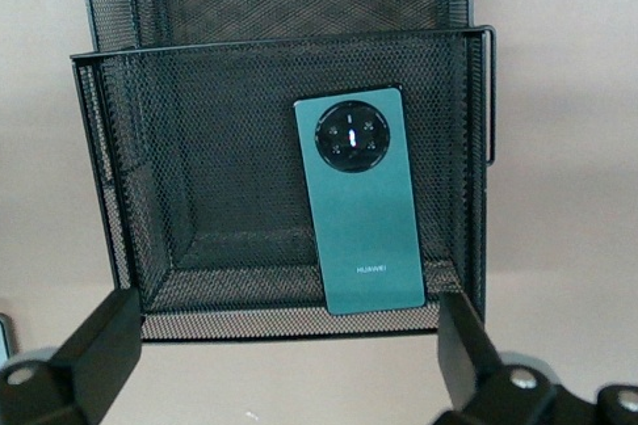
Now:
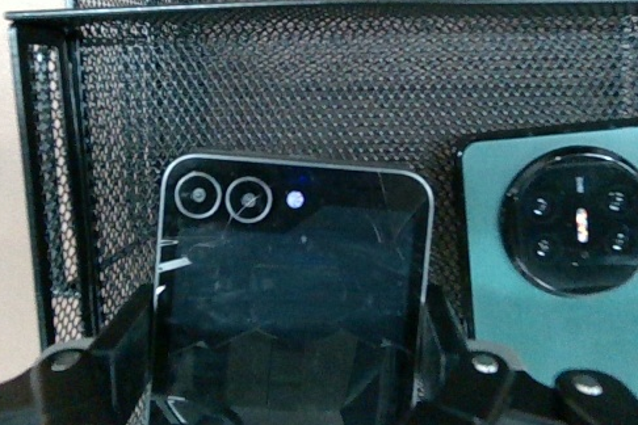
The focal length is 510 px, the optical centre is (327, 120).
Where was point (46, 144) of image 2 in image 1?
[91, 113]
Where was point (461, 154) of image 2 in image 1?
[292, 106]
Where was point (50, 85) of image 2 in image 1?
[90, 84]
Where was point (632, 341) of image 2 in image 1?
[382, 192]
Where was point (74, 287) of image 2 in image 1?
[111, 183]
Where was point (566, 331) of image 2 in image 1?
[350, 189]
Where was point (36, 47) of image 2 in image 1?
[82, 68]
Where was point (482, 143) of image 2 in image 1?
[303, 100]
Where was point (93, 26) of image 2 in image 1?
[108, 57]
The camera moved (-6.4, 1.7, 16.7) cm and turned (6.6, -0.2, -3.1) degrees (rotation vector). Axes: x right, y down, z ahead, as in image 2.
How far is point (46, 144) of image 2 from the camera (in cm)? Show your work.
Same point in image 1: (91, 113)
Lens distortion: small
Corrected for the turn = (91, 113) rotated by (-6.6, 0.2, 3.1) degrees = (91, 159)
Parallax in x = 91 − 46 = 45 px
Pixels from centre = 91 − 327 = -236 px
Depth = (focal length × move right − pixels from centre × move ahead) / parallax = (510 × (-6.4) − (-236) × 16.7) / 45 = (-3264 − (-3941.2)) / 45 = 677.2 / 45 = 15.0 cm
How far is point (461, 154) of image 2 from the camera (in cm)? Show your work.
Same point in image 1: (292, 106)
Lens distortion: small
Corrected for the turn = (292, 106) rotated by (-6.6, 0.2, 3.1) degrees = (293, 163)
Parallax in x = 293 − 461 = -168 px
Pixels from centre = 293 − 327 = -34 px
Depth = (focal length × move right − pixels from centre × move ahead) / parallax = (510 × (-6.4) − (-34) × 16.7) / (-168) = (-3264 − (-567.8)) / (-168) = -2696.2 / (-168) = 16.0 cm
